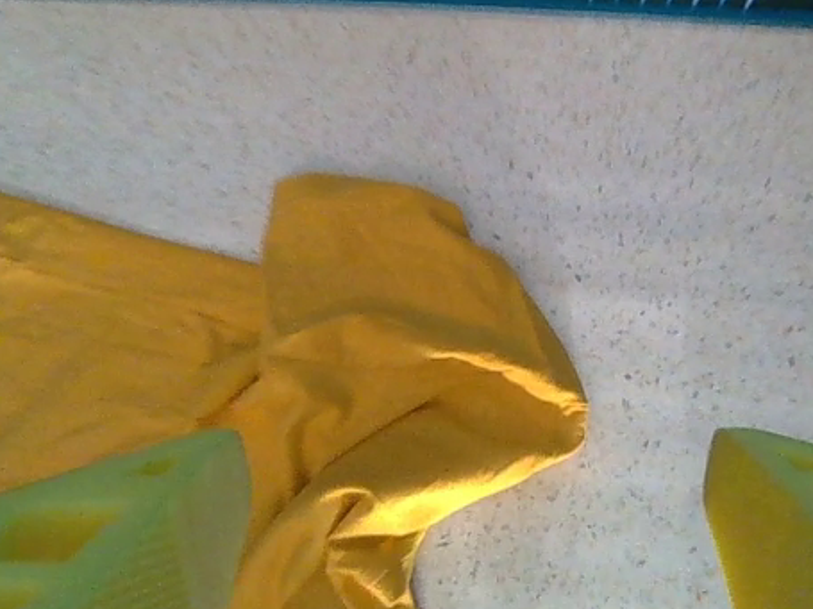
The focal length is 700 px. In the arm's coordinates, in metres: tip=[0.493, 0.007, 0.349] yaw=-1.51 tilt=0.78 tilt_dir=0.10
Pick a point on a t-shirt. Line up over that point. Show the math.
T-shirt: pixel (381, 367)
Going straight down, the gripper lands at: (495, 440)
Gap right in the picture ~ -0.064 m
Gap up in the picture ~ 0.041 m
Picture right, in the arm's axes = (cos(yaw), sin(yaw)) = (cos(-1.51), sin(-1.51)) = (0.061, -0.998)
Picture up, in the arm's axes = (-sin(yaw), cos(yaw)) = (0.998, 0.061)
Move = gap right * picture right + gap up * picture up = -0.064 * (0.061, -0.998) + 0.041 * (0.998, 0.061) = (0.037, 0.066) m
Goal = tip + move = (0.493, 0.007) + (0.037, 0.066) = (0.530, 0.073) m
Length of the move = sqrt(0.037**2 + 0.066**2) = 0.076 m
Lined up to begin with (within 0.02 m)? 0.076 >= 0.02, so no
